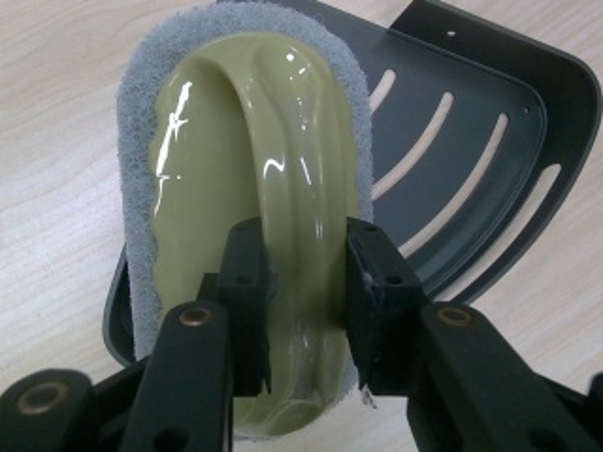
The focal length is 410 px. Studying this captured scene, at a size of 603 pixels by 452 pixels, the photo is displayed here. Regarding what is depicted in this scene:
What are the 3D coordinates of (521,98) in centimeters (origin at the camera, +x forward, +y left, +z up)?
(26.8, -13.6, 8.0)

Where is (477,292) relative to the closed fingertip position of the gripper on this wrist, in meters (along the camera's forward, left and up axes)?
(0.106, -0.091, -0.027)

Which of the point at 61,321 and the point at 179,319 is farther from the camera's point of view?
the point at 61,321

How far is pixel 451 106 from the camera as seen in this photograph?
0.260 meters

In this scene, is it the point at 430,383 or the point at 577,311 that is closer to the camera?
the point at 430,383

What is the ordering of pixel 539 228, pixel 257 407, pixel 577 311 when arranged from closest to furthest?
pixel 257 407
pixel 539 228
pixel 577 311

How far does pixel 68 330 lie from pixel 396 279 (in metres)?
0.194

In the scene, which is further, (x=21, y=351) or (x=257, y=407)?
(x=21, y=351)

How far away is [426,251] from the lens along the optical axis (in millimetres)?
255

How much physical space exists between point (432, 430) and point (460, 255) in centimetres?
20.3

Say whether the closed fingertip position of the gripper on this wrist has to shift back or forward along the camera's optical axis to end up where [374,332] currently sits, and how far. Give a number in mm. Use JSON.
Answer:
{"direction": "back", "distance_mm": 35}

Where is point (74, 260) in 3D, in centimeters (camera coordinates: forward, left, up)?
(20.6, 12.0, -1.8)

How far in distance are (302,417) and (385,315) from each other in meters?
0.039

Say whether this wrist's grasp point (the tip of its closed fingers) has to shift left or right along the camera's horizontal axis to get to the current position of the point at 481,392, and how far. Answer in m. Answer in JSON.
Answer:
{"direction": "right", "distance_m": 0.025}

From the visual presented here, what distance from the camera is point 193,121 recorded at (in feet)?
0.311

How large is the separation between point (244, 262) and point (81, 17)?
0.202 m

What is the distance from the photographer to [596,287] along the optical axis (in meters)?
0.291

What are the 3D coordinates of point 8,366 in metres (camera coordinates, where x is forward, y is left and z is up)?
(0.197, 0.152, -0.073)

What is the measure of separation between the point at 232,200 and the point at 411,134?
0.182 m

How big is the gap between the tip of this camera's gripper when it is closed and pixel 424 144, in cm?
17.1

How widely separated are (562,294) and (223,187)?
270 millimetres

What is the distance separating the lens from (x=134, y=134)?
3.86 inches

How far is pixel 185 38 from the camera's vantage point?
97 millimetres

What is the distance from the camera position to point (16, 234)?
0.651 feet

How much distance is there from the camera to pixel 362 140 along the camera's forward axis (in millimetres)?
121

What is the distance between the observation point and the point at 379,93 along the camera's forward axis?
24.9 centimetres

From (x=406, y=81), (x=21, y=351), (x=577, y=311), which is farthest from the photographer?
(x=577, y=311)
